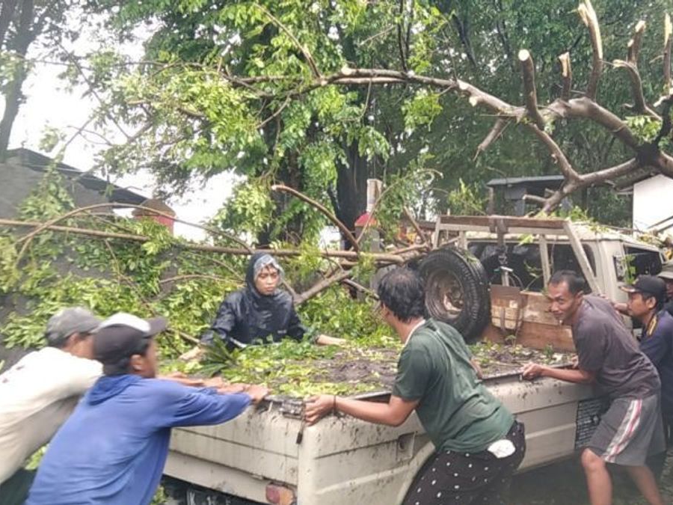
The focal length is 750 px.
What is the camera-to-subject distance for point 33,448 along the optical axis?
3.29 metres

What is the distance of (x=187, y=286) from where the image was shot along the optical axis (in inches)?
260

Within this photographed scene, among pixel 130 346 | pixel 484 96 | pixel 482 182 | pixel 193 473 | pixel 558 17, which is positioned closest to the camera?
pixel 130 346

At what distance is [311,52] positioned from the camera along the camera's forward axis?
10853 millimetres

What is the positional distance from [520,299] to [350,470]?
112 inches

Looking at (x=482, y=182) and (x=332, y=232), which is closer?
(x=332, y=232)

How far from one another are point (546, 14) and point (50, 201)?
12.0 m

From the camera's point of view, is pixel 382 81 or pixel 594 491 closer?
pixel 594 491

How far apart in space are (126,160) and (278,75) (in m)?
2.05

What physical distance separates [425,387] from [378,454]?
0.54m

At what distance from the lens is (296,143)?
34.9 feet

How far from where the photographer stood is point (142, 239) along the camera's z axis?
21.9 feet

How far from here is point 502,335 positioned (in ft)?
19.8

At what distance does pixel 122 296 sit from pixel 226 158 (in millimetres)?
4341

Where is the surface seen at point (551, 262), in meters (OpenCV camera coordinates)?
(1.85, 0.09, 6.36)

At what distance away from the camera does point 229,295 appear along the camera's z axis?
5.49 meters

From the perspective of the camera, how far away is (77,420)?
114 inches

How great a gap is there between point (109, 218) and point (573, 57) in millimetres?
11997

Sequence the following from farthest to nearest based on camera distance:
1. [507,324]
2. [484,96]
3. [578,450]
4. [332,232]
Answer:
1. [332,232]
2. [484,96]
3. [507,324]
4. [578,450]

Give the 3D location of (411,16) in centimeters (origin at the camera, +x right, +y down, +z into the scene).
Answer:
(104, -326, 1034)

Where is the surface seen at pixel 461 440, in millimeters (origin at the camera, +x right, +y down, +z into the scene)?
(577, 864, 3426)

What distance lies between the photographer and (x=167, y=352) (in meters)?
5.77

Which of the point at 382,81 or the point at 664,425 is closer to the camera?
the point at 664,425
